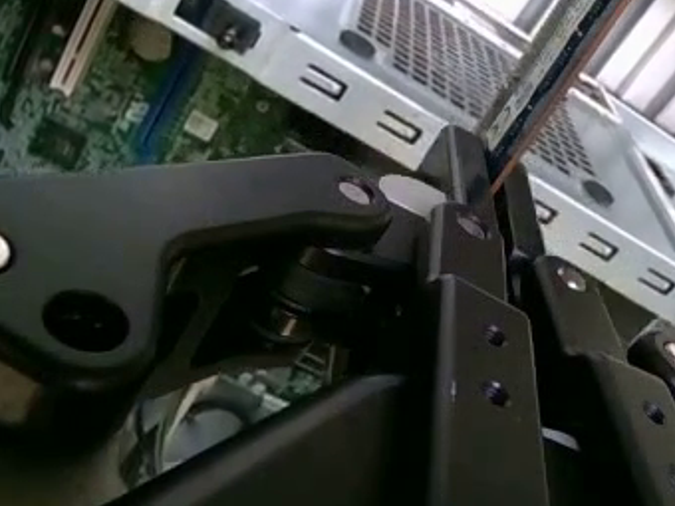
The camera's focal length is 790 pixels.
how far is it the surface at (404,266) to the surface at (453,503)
About 4.7 centimetres.
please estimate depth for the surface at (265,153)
About 38.1 centimetres.
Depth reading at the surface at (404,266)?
About 10.9 centimetres.
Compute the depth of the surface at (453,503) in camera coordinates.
About 6.6 centimetres.
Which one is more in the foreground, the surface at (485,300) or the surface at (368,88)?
The surface at (485,300).
